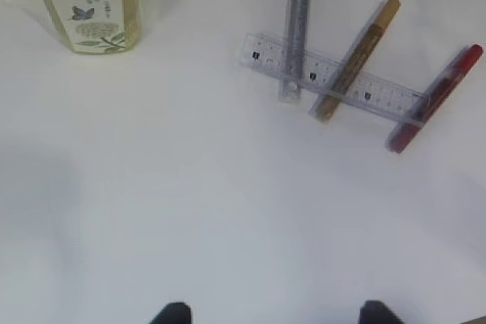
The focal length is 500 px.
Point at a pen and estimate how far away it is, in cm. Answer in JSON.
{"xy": [462, 64], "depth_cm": 45.3}
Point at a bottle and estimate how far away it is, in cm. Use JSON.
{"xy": [92, 8], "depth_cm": 32.0}
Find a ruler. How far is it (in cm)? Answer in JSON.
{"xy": [371, 93], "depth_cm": 43.6}
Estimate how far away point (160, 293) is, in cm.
38.8
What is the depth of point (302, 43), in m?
0.422
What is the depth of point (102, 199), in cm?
38.5
